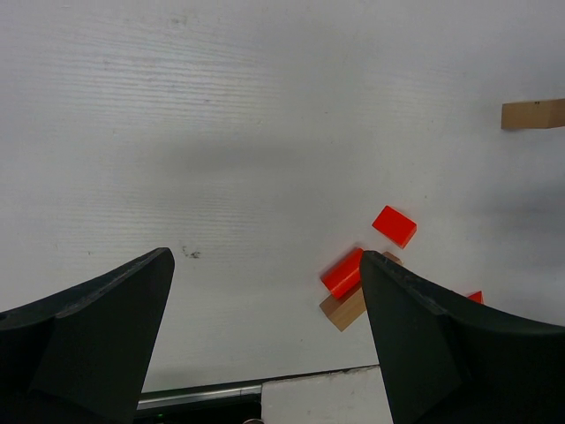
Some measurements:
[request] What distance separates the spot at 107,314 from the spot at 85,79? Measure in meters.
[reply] 0.221 m.
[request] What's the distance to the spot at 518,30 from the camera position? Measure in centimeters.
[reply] 32.8 cm.
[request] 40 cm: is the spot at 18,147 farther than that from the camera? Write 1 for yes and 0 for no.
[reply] 0
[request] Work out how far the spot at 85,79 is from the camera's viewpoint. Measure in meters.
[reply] 0.249 m.
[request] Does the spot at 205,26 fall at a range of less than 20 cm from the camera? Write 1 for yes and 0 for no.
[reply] 0
